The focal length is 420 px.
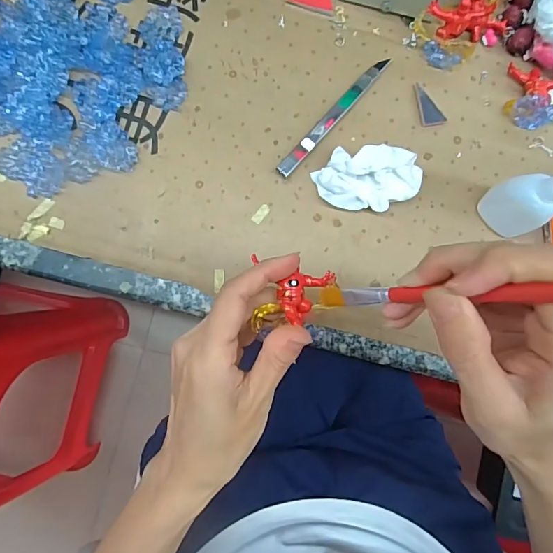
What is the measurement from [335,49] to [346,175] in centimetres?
12.1

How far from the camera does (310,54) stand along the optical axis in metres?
0.362

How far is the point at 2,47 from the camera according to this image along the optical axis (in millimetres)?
331

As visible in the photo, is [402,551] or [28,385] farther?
[28,385]

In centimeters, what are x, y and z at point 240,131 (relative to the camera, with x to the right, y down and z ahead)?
(-3.0, -12.2, 35.5)

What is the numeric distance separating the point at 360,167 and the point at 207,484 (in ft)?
0.784

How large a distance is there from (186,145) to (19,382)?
0.875m

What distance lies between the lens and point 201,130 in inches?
13.90

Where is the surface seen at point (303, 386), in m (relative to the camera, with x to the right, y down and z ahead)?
(0.029, 0.115, 0.445)

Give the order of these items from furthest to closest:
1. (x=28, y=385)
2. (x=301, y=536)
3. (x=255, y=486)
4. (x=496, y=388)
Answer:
(x=28, y=385) → (x=255, y=486) → (x=301, y=536) → (x=496, y=388)

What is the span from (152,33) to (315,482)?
41.3 cm

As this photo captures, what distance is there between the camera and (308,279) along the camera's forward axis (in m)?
0.252

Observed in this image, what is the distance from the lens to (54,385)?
3.252ft

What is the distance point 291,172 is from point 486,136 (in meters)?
0.177

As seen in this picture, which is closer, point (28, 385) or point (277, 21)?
point (277, 21)

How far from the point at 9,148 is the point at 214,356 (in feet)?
0.851

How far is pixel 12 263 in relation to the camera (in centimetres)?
34.6

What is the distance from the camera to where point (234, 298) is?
227mm

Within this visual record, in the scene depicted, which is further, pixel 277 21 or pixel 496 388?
pixel 277 21

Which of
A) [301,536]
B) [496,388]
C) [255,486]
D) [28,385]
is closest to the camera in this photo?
[496,388]

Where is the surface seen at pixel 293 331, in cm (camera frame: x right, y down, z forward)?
(1.0, 2.9, 22.7)

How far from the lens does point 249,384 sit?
0.783 feet

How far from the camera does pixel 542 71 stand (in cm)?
36.3
